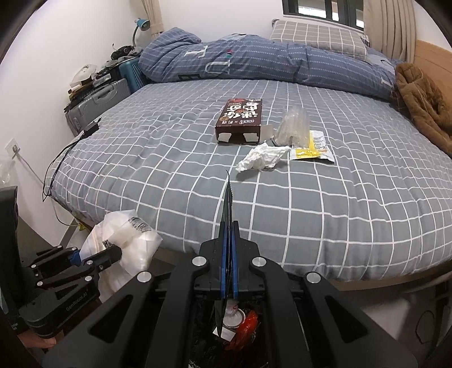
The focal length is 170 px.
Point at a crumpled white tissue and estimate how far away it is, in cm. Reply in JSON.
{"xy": [262, 160], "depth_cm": 26.8}
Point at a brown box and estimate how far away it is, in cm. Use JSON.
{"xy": [239, 119], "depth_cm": 33.8}
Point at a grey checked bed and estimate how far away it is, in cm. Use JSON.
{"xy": [310, 212], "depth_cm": 21.8}
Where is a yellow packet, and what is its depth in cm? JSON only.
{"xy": [310, 147], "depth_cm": 31.1}
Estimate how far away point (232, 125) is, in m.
0.326
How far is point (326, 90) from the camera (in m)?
0.664
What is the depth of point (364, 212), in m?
0.208
